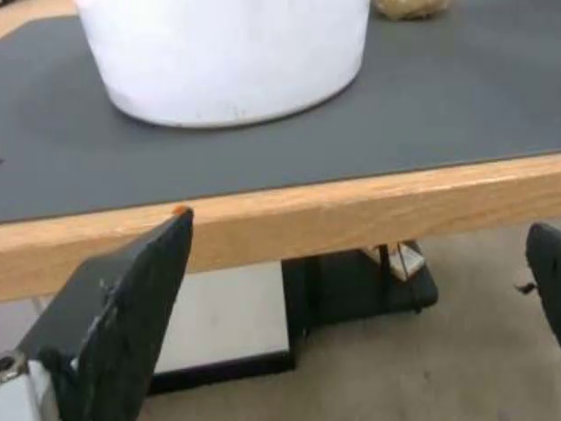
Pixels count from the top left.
The point at [447, 73] or the point at [521, 418], which one's closer?
point at [447, 73]
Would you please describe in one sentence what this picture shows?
A white container stands on a dark grey tabletop with a wooden edge, with black gripper fingers in front and a concrete-looking floor with some items below.
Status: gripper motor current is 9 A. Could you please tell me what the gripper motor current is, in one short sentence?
The gripper motor current is 9 A.
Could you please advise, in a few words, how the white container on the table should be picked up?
Grip it gently and keep it upright.
need distance the point seen at [478, 83] to the point at [133, 169]
Use m.
0.232
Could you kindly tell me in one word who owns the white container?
Unknown
Need depth of the point seen at [478, 83] from the camera. Use m.
0.298
